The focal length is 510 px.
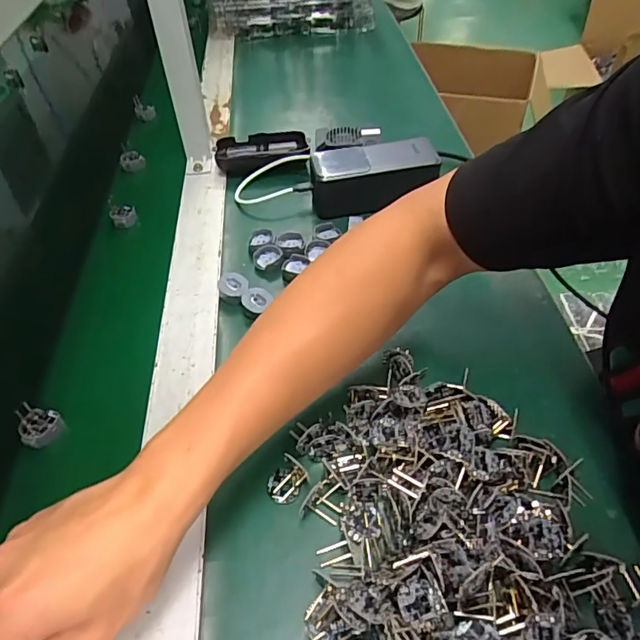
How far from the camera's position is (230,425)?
0.914ft

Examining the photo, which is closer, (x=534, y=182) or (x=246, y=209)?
(x=534, y=182)

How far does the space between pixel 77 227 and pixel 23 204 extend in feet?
0.355

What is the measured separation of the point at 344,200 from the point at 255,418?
0.305 m

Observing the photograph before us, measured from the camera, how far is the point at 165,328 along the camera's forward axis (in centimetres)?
44.9

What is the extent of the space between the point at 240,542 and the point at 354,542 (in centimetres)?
7.2

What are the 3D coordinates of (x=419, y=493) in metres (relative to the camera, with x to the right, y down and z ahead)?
(0.061, 0.106, 0.314)

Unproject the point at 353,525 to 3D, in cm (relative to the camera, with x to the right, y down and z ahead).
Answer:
(2.1, 13.1, 32.5)

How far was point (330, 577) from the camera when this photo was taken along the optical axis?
30.7 cm

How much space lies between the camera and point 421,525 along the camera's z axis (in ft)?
0.990

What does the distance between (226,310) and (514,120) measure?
1294 millimetres

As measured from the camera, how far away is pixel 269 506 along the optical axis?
340mm

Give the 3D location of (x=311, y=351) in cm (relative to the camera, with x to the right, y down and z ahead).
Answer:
(-0.5, 1.8, 30.1)

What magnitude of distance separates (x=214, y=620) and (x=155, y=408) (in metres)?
0.157

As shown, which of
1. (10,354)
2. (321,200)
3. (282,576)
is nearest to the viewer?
(282,576)

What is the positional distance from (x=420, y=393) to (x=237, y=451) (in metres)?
0.147

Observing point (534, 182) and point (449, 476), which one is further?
point (449, 476)

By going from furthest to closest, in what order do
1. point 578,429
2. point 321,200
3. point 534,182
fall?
point 321,200 → point 578,429 → point 534,182

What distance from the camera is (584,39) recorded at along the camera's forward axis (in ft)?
6.160

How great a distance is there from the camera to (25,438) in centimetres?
37.8

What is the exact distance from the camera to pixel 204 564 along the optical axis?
1.032ft

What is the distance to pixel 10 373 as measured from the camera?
0.881 m

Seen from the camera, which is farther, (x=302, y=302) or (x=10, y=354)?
(x=10, y=354)
